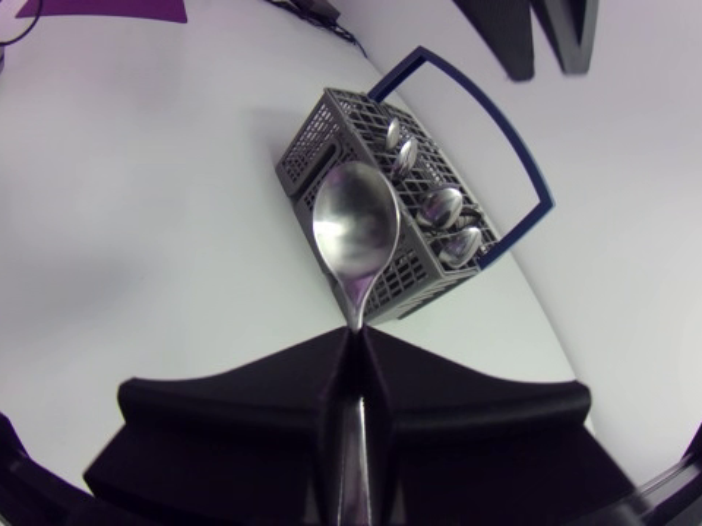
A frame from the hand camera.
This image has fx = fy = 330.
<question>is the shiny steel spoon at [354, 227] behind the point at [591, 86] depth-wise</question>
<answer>nope</answer>
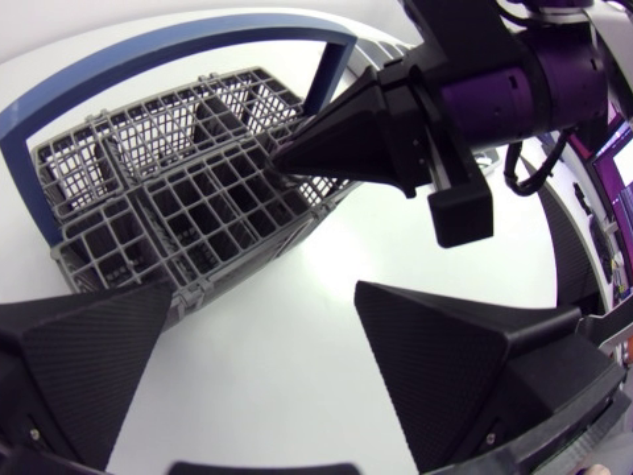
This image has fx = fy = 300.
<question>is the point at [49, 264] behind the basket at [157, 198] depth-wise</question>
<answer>yep</answer>
